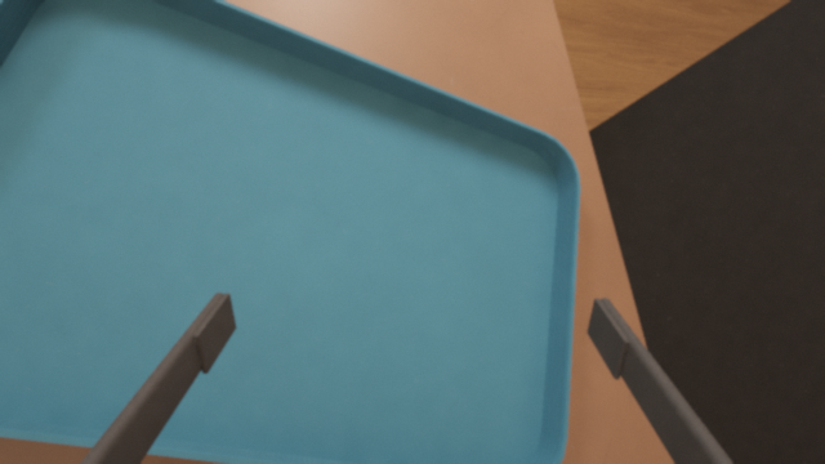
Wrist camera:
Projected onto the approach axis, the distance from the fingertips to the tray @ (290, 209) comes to 78 mm.
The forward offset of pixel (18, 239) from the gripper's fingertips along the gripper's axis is 37 mm.
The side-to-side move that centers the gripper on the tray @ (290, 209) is 57 mm to the left.
